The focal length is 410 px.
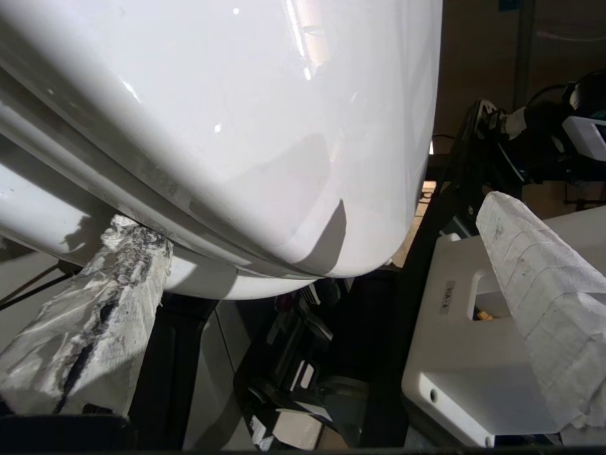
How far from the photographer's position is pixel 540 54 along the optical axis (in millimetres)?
1150

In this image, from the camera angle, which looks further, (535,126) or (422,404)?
(535,126)

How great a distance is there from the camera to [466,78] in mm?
1264

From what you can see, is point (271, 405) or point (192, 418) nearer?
point (192, 418)

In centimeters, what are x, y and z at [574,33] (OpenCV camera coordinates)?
(71.2, -50.9, 108.9)

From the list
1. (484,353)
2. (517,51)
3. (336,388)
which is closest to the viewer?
(484,353)

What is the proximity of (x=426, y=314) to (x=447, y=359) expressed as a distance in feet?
0.20

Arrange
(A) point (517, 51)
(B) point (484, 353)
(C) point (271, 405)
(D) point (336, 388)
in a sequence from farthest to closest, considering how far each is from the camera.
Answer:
(A) point (517, 51) → (C) point (271, 405) → (D) point (336, 388) → (B) point (484, 353)

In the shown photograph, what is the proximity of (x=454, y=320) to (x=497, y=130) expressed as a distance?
0.34 meters

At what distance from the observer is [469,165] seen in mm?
549

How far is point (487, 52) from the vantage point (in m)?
1.20

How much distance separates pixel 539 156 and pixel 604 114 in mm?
87

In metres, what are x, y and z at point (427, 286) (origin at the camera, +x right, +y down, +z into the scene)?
(0.133, 0.063, 0.439)

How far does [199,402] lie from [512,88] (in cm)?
124.4

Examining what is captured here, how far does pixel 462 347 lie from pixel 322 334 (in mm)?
327

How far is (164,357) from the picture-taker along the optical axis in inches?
16.83

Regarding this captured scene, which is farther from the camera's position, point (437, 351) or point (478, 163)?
point (478, 163)

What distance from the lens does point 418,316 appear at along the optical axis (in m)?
0.42

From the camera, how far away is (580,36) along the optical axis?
1.09 meters

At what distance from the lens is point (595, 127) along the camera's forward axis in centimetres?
52.2

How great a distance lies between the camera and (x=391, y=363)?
405 mm

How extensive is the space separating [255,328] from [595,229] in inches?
13.93

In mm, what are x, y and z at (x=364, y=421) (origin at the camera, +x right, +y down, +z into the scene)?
(59, 185, 387)
